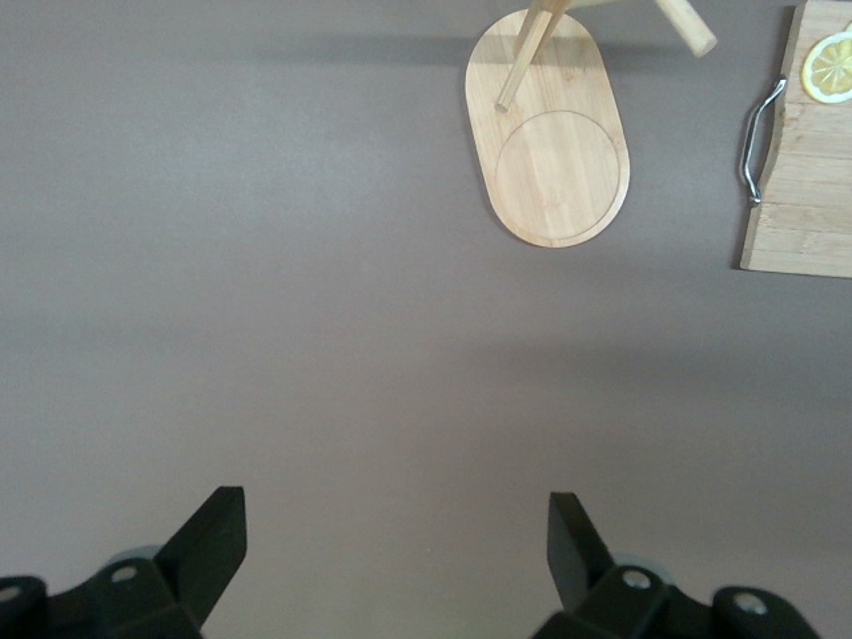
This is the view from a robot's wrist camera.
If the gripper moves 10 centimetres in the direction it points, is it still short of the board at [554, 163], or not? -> Yes.
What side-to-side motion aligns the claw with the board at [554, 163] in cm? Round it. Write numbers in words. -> Right by thirteen centimetres.
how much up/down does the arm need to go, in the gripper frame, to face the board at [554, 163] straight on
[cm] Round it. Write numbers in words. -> Up by nineteen centimetres.
